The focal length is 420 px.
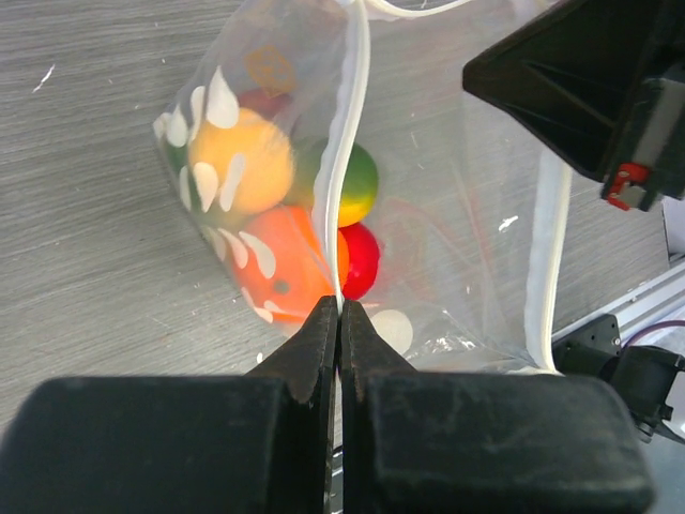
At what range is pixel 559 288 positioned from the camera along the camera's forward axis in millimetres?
518

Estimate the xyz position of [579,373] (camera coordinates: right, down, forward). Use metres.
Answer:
(0.273, 0.132, 0.479)

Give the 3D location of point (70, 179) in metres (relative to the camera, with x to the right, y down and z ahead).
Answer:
(-0.203, -0.059, 0.309)

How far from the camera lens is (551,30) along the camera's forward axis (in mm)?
145

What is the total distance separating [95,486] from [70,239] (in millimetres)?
340

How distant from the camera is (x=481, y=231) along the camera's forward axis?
46.5 centimetres

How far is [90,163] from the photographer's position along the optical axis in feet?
1.028

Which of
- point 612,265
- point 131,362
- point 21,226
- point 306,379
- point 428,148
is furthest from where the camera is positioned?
point 612,265

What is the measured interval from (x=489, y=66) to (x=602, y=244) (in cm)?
46.8

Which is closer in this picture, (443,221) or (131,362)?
(131,362)

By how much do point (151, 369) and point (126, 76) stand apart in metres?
0.232

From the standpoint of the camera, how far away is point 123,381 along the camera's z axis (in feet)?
0.112

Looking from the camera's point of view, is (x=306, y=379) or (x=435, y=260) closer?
(x=306, y=379)

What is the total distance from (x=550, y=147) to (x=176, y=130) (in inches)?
10.01

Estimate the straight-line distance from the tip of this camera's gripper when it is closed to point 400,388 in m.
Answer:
0.116

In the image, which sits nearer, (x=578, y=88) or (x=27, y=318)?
(x=578, y=88)

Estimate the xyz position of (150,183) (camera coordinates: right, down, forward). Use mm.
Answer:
(-152, -59, 330)

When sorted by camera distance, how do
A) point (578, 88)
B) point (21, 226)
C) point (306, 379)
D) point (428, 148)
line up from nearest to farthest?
point (306, 379)
point (578, 88)
point (21, 226)
point (428, 148)

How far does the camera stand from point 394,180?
418mm

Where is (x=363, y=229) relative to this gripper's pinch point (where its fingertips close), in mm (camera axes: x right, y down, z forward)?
(19, -40, 190)

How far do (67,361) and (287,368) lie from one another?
31.0 cm

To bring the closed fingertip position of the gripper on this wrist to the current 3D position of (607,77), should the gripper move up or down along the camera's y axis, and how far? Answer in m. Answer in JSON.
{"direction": "up", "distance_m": 0.078}

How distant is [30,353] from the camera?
306 millimetres

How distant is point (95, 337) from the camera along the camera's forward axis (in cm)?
32.2

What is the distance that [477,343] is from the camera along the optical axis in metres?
0.473

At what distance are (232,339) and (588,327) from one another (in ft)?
1.458

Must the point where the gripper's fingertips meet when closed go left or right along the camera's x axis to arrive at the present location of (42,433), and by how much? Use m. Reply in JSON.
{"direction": "left", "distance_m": 0.020}
